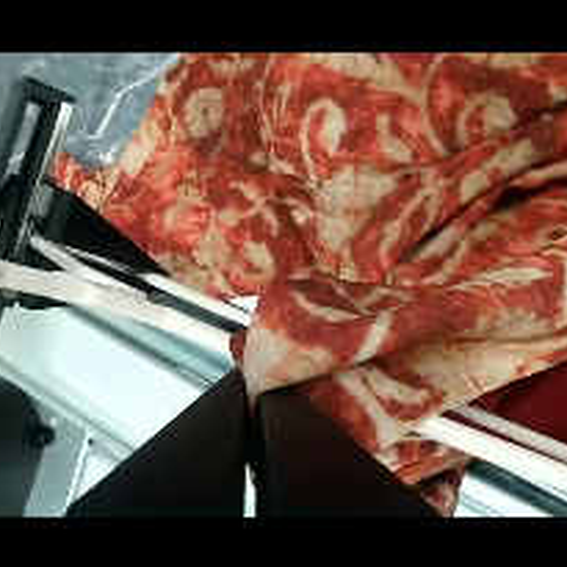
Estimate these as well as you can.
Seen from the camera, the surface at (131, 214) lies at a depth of 515 mm.
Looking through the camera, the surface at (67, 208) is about 295 mm away.
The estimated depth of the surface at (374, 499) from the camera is 98 mm.
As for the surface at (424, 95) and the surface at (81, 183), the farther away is the surface at (81, 183).
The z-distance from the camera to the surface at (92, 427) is 552 mm.
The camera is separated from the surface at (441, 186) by 352 mm.
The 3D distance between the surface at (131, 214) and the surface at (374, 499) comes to 448 mm.
